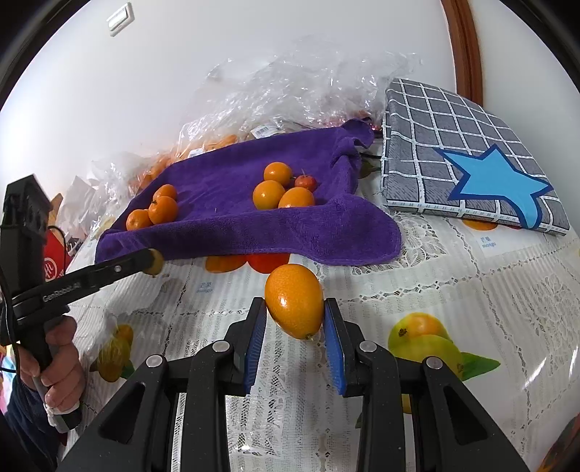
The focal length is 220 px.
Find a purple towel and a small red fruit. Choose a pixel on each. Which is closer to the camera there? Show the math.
Purple towel: pixel (345, 230), depth ≈ 15.1 cm
Small red fruit: pixel (305, 180), depth ≈ 22.3 cm
Compare the depths: 15.1 < 22.3
Closer to the camera: purple towel
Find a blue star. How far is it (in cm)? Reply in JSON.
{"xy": [476, 186], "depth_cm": 16.0}
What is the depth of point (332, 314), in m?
0.101
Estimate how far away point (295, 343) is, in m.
0.130
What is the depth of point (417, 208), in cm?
17.3
